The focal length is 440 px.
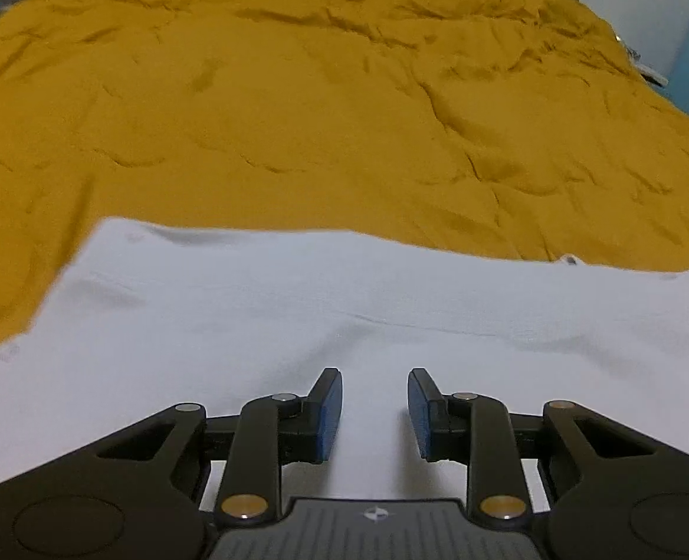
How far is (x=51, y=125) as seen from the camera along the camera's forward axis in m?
0.31

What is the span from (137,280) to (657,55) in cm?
209.9

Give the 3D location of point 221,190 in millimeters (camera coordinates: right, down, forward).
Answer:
(-82, -59, 278)

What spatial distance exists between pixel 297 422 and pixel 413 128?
1.094 feet

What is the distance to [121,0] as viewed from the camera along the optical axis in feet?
1.88

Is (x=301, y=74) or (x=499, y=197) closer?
(x=499, y=197)

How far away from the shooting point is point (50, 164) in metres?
0.27

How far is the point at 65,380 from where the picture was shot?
163mm

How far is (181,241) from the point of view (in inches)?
8.73

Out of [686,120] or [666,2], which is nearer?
[686,120]

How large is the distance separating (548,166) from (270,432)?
1.211ft

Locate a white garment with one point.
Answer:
(313, 316)

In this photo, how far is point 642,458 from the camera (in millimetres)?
61

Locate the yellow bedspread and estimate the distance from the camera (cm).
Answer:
(313, 86), 42.0 cm

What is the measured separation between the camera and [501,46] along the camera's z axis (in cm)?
61.8

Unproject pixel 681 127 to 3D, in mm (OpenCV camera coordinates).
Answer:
(649, -296, 625)

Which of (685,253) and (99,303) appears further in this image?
(685,253)

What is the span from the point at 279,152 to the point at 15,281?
209mm

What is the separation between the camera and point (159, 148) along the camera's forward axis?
304 mm
